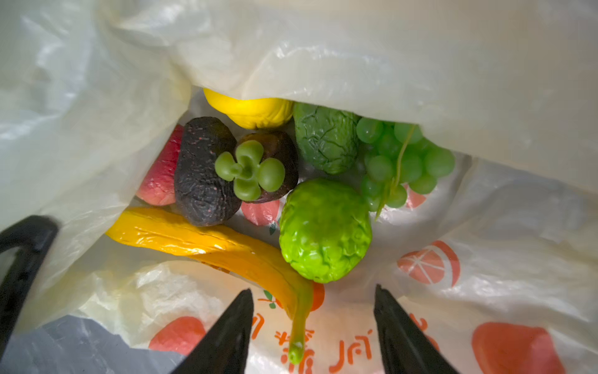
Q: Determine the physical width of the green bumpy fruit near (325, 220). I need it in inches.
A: 2.6 in
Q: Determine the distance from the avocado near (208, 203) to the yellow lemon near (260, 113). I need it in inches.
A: 3.0 in
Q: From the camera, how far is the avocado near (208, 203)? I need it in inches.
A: 6.3 in
